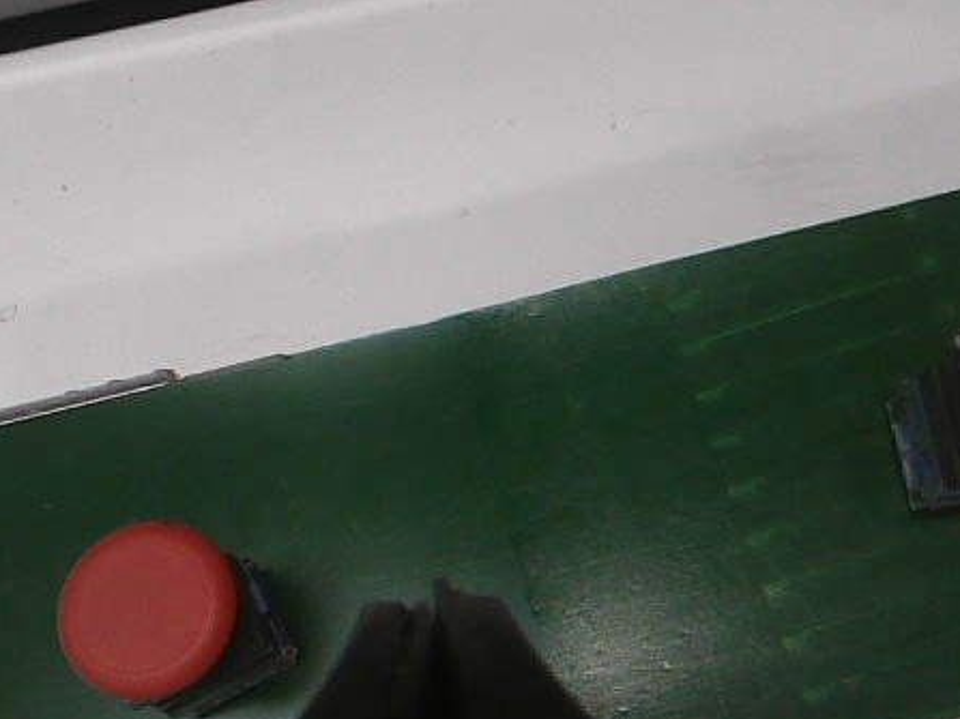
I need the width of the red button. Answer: 1.6 inches
